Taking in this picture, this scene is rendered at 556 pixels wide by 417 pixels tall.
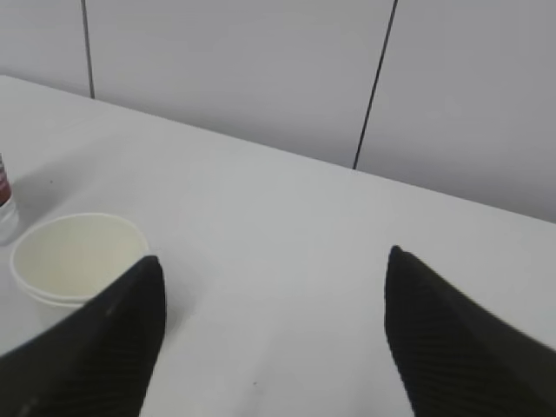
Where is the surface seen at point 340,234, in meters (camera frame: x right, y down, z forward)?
(0.062, 0.043, 0.430)

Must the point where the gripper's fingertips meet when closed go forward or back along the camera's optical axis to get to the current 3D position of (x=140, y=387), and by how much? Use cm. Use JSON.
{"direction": "back", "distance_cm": 2.0}

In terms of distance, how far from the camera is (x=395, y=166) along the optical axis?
57.0cm

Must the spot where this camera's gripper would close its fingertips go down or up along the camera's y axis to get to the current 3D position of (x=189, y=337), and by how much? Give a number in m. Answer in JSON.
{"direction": "down", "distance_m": 0.077}

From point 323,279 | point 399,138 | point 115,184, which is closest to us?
point 323,279

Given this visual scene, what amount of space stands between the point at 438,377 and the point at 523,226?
1.542ft

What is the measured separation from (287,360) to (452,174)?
36.4cm

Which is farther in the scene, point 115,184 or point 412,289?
point 115,184

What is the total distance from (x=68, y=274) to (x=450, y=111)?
0.445 meters

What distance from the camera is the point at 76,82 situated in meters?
0.651

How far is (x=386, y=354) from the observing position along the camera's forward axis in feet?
1.022

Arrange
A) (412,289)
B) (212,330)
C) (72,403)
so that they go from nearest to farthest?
(72,403)
(412,289)
(212,330)

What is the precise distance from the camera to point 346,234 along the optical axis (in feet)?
1.420

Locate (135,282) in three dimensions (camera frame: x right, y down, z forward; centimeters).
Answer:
(-3.4, 2.1, 9.9)

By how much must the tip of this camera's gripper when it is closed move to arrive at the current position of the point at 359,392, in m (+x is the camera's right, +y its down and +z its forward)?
(0.053, 0.106, 0.162)

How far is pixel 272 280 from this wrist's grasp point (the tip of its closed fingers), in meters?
0.246

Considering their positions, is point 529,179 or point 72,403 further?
point 529,179

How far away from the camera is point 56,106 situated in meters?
0.597

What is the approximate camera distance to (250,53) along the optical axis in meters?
0.547

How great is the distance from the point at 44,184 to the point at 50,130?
0.128 m

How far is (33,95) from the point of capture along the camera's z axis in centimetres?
61.4

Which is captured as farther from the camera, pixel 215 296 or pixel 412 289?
pixel 215 296

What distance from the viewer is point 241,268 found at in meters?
0.369

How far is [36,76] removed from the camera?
669mm

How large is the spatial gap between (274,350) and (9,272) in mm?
213

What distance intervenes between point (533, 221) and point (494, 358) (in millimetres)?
502

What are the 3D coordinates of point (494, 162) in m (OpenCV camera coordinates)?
(0.267, -0.038, 0.533)
